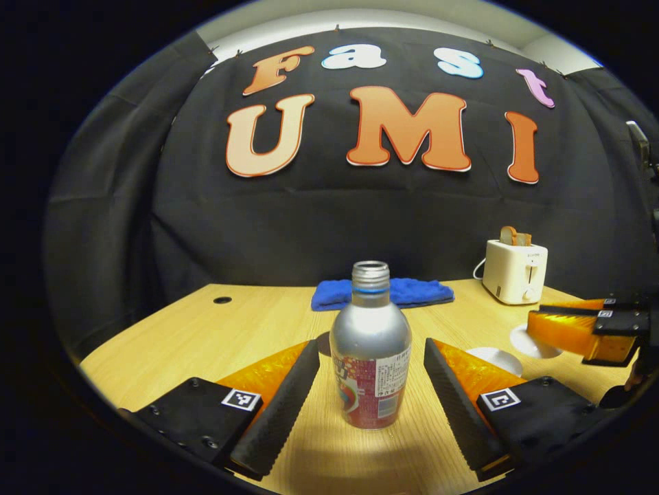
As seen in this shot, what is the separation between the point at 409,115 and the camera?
50.7 centimetres

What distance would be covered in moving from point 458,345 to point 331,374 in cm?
20.3

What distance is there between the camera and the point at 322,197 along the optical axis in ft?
1.95

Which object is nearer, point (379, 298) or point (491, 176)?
point (379, 298)

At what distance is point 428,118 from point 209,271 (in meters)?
0.90

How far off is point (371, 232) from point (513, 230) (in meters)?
0.40

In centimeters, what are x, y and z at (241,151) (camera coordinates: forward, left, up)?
(59.8, 29.0, 33.8)

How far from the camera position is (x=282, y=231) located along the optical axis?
0.63 meters

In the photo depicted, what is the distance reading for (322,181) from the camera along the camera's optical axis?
0.58 metres

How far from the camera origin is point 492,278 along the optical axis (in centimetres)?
47.6

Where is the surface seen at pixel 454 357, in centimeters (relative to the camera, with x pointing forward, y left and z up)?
(9.9, -7.1, -7.5)

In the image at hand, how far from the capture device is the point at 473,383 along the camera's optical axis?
0.07m

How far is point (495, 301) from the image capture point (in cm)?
41.6

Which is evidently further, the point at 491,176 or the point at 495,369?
the point at 491,176

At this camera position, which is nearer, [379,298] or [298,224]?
[379,298]

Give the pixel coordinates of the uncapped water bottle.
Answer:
(370, 350)

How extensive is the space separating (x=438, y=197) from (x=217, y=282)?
77.9cm

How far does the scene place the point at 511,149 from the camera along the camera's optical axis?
47.8 cm
